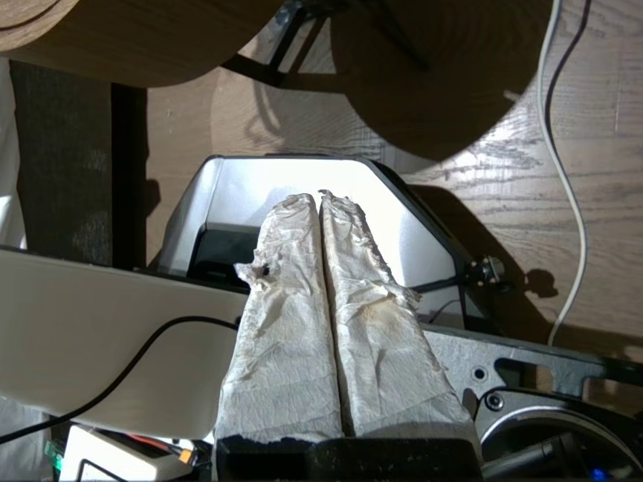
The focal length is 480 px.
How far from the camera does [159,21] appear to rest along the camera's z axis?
0.33m

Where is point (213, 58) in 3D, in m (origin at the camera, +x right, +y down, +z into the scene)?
(-0.093, -0.158, 0.405)

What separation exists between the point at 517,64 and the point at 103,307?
65.5 centimetres

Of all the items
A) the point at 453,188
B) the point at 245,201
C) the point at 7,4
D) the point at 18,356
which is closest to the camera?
the point at 18,356

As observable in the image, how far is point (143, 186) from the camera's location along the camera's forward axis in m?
1.07

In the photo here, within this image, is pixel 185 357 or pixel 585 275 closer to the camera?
pixel 185 357

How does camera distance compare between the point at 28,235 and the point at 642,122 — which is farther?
the point at 28,235

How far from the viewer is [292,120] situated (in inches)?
34.74

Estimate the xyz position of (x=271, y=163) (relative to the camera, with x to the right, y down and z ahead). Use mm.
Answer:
(-65, -99, 615)

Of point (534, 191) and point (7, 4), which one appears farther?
point (534, 191)

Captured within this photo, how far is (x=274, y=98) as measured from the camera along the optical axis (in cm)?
89.6

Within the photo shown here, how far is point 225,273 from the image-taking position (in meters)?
0.65

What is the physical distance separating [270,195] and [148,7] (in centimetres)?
32.7

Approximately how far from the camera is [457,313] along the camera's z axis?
1.825 feet

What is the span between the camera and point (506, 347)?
32.7 cm

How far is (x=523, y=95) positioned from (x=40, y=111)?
2.649 feet

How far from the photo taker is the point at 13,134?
777 mm

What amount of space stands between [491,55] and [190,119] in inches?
23.08

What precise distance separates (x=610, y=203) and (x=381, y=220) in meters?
0.34

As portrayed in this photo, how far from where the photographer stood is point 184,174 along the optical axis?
1008 mm

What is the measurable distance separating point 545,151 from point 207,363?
56.9 centimetres

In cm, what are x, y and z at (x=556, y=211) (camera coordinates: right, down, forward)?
(32.9, -4.2, 71.0)

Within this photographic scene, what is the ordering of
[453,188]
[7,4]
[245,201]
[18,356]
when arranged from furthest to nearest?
[453,188] > [245,201] > [7,4] > [18,356]
